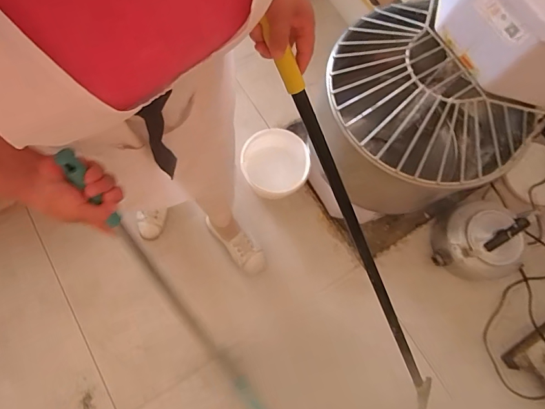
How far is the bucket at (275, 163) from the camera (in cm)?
123.8
